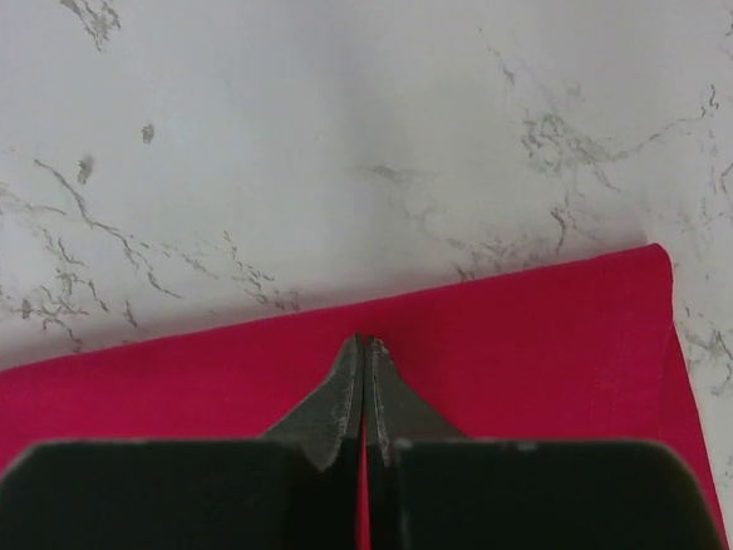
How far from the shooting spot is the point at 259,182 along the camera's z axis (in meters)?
0.167

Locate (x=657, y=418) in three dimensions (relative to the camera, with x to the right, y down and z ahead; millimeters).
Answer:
(95, 47, 158)

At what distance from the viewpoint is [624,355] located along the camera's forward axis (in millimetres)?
155

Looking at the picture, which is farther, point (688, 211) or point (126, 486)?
point (688, 211)

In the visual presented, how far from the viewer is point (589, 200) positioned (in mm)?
158

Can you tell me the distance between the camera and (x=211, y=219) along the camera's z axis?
170 millimetres

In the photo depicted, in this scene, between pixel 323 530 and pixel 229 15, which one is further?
pixel 229 15

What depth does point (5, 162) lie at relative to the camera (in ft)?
0.569

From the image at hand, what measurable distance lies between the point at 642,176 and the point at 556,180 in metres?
0.027

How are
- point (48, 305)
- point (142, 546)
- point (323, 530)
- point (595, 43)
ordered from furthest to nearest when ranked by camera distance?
point (48, 305) → point (595, 43) → point (323, 530) → point (142, 546)

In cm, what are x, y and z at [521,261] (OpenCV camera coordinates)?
(5.2, -0.4, 16.3)

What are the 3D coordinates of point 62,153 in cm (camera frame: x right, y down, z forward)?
(-10.6, -4.2, 17.1)

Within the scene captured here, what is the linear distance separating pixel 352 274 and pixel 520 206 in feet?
0.197

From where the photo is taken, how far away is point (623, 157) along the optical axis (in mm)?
156

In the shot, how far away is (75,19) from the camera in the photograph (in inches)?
6.50

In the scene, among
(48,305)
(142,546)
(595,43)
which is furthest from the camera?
(48,305)

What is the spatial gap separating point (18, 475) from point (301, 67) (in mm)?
151

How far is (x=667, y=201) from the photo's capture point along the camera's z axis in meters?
0.156

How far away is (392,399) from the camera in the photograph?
95 millimetres

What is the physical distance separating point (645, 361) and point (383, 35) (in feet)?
0.440

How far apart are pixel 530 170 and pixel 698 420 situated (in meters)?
0.100

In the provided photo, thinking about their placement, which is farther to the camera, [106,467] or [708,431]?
[708,431]

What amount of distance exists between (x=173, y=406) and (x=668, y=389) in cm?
16.5
